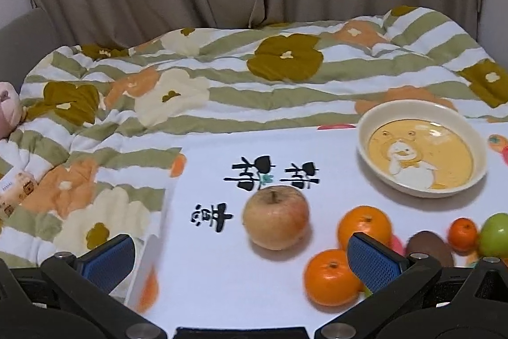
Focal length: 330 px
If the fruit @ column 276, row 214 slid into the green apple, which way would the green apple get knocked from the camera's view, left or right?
Right

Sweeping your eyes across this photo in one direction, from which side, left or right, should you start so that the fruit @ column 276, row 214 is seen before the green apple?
Left

